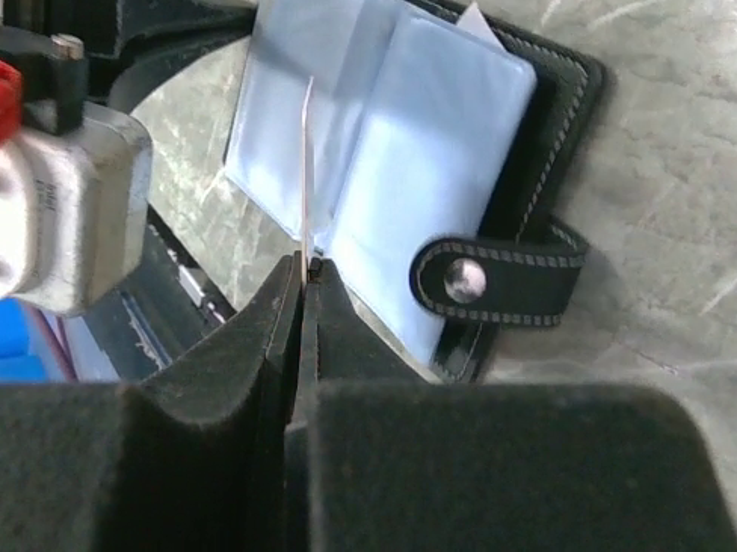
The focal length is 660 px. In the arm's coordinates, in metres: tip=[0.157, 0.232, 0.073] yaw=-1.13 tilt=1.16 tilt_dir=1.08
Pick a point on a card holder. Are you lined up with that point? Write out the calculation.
Card holder: pixel (526, 251)
Going straight down, the gripper lands at: (473, 249)
Gap right in the picture ≈ 0.022 m
Gap up in the picture ≈ 0.003 m
Picture right, in the arm's axes = (cos(yaw), sin(yaw)) = (cos(-1.13), sin(-1.13)) = (0.427, -0.904)
Picture up, in the arm's axes = (-sin(yaw), cos(yaw)) = (0.904, 0.427)
Move = gap right × picture right + gap up × picture up = 0.022 × (0.427, -0.904) + 0.003 × (0.904, 0.427) = (0.012, -0.019) m
Goal = tip + move = (0.157, 0.232) + (0.012, -0.019) = (0.169, 0.213) m
Length of the move = √(0.012² + (-0.019)²) = 0.022 m
Lined up (within 0.02 m)? 0.022 ≥ 0.02, so no
